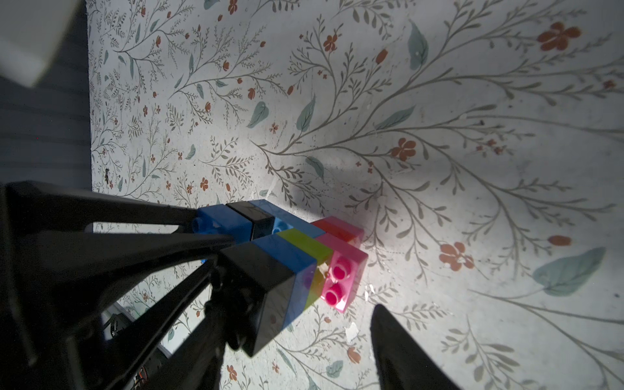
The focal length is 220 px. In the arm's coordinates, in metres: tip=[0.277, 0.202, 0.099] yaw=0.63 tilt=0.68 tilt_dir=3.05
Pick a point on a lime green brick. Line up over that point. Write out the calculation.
Lime green brick: pixel (293, 236)
Spot straight below the gripper: (336, 283)
Gap right in the image ≈ -0.023 m
Gap up in the image ≈ 0.024 m
Image right, in the arm's axes = (cos(yaw), sin(yaw)) = (cos(0.63), sin(0.63)) = (0.808, 0.589)
Image up, in the arm's axes = (-sin(yaw), cos(yaw)) = (-0.589, 0.808)
Move = gap right * image right + gap up * image up = -0.023 * (0.808, 0.589) + 0.024 * (-0.589, 0.808) = (-0.033, 0.006) m
Goal = tip + move = (0.277, 0.202) + (-0.033, 0.006) = (0.244, 0.208) m
Distance to move = sqrt((-0.033)^2 + 0.006^2) = 0.034 m
Lined up before moving (within 0.02 m)? 0.034 >= 0.02, so no
